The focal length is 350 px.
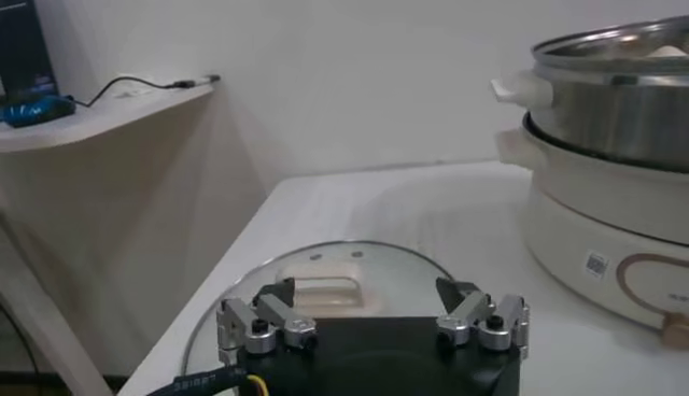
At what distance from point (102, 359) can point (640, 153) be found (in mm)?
1381

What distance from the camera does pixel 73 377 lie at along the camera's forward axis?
88.4cm

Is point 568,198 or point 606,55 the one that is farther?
point 606,55

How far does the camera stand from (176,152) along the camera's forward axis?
75.6 cm

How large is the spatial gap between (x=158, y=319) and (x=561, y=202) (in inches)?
40.34

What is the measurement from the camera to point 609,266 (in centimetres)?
28.7

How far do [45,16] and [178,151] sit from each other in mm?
340

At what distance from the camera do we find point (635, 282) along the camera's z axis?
274mm

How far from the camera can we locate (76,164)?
0.80 metres

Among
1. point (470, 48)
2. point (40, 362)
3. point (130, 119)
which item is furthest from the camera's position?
point (40, 362)

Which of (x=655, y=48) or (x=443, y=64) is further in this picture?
(x=443, y=64)

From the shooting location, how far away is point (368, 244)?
466mm

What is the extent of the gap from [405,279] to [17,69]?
2.647 feet

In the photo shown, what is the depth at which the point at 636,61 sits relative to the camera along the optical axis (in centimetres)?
22.7

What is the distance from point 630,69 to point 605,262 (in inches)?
5.93

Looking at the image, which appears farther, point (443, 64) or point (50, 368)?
point (50, 368)

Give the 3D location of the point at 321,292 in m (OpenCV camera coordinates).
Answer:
(-0.026, 0.088, 0.344)

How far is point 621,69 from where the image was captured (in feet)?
0.77

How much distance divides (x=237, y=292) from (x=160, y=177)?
491 millimetres

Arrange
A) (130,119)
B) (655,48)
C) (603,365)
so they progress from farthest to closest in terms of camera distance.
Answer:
(130,119), (655,48), (603,365)

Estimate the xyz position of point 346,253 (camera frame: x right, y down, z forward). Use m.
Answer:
(-0.002, 0.066, 0.452)

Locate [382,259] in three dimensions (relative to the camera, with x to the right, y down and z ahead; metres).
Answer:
(0.042, 0.071, 0.432)

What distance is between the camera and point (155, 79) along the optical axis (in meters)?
0.70
